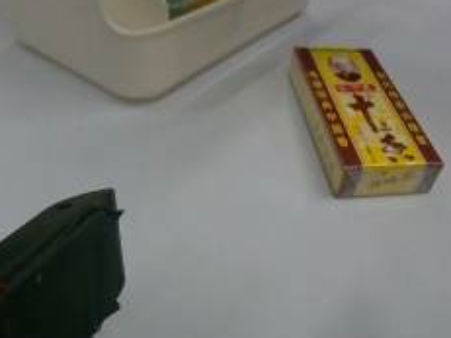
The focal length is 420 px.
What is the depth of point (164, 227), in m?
0.203
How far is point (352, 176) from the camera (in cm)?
22.0
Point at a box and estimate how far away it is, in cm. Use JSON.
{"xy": [375, 151], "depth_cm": 22.5}
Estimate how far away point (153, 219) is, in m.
0.205
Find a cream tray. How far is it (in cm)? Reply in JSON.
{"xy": [82, 12], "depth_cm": 22.0}
